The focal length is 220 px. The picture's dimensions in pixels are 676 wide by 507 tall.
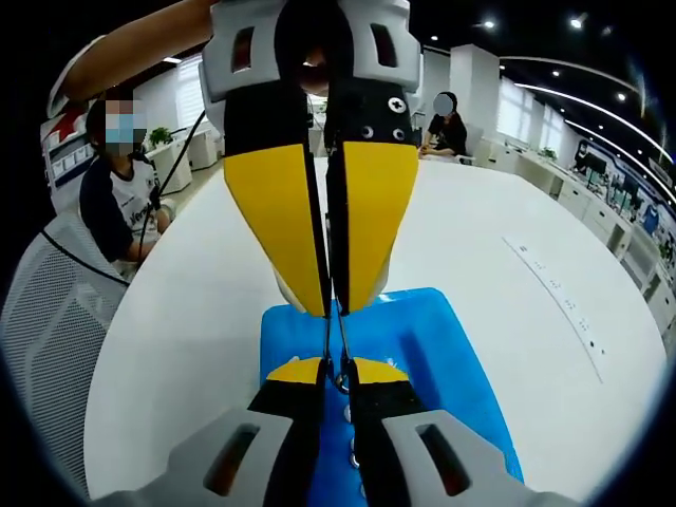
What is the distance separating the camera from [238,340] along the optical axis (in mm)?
166

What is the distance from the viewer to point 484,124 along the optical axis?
293.1 centimetres

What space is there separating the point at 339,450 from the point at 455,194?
479mm

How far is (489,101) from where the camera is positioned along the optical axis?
2.651m

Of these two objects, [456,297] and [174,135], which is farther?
[174,135]

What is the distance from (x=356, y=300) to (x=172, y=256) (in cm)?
30.7

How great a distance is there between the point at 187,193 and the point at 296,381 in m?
3.228

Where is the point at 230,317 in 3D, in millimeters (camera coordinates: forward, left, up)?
(185, 102, -55)

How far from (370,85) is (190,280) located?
0.261 meters

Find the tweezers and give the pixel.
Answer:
[344,338]

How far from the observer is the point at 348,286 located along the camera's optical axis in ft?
0.199

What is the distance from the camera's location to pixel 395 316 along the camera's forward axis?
15.3 centimetres

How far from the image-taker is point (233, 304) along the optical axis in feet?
0.645

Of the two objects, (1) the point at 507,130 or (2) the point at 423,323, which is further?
(1) the point at 507,130

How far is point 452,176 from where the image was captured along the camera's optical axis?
52.9cm

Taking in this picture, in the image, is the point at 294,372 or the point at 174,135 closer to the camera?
the point at 294,372

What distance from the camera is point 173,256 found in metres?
0.251

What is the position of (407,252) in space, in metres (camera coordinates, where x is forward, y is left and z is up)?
(0.263, -0.081, 0.006)
